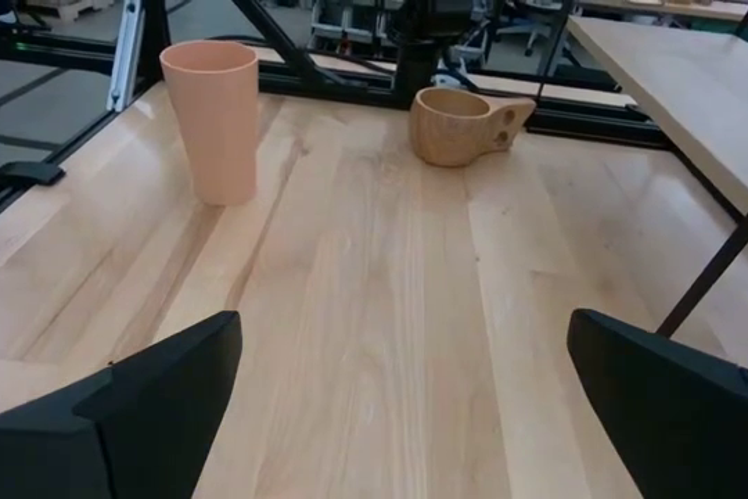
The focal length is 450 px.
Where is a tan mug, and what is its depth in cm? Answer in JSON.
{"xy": [464, 125], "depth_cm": 47.9}
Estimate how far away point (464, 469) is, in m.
0.257
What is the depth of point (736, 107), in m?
0.334
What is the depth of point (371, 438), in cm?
26.6
